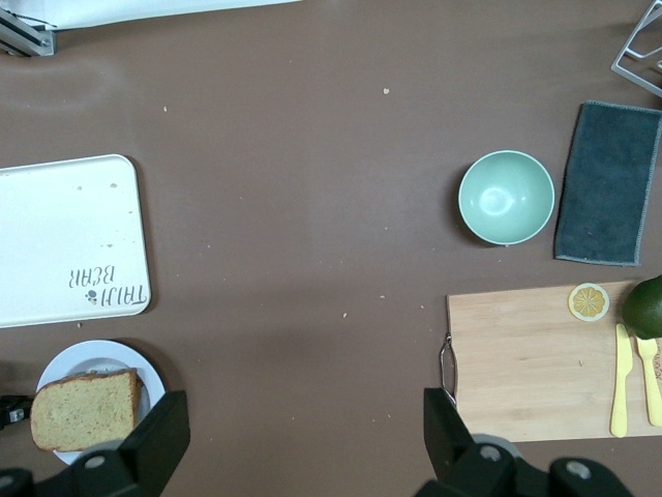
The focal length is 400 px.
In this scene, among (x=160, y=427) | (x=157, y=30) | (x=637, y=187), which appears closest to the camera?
(x=160, y=427)

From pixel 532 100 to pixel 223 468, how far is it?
2.542 feet

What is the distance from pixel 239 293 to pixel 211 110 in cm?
30.1

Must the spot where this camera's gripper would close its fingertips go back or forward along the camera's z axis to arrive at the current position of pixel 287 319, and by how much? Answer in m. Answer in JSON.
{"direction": "forward", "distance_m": 0.487}

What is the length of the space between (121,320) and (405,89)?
60.1 cm

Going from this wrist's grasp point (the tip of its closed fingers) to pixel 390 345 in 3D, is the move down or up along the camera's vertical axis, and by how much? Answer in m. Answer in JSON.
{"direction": "down", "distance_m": 0.092}

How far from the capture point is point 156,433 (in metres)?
0.12

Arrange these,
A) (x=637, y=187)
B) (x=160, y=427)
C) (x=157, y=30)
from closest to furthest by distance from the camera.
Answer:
(x=160, y=427)
(x=637, y=187)
(x=157, y=30)

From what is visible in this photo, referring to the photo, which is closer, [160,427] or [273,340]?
[160,427]

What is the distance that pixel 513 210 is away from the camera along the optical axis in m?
0.60

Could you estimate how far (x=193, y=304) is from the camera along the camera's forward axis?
662mm

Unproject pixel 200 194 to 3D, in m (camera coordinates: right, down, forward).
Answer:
(-0.218, -0.091, 0.653)

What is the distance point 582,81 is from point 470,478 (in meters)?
0.69

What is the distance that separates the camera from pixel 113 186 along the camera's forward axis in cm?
66.0

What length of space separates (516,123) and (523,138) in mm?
25

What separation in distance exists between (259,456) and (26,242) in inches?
21.07

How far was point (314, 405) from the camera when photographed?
653mm

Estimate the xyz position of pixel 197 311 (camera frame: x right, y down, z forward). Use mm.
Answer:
(-226, 101, 662)

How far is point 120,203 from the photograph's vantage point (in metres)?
0.66

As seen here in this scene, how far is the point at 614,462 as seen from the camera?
0.61 m

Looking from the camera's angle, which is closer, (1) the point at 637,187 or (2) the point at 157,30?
(1) the point at 637,187

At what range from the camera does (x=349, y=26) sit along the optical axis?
24.56 inches

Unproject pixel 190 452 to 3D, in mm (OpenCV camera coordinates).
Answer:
(-242, 344, 674)

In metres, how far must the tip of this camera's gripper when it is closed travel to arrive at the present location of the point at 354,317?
0.48

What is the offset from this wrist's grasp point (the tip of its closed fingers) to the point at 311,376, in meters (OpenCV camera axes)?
(-0.024, 0.146, 0.488)

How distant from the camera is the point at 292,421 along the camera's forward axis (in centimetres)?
65.8
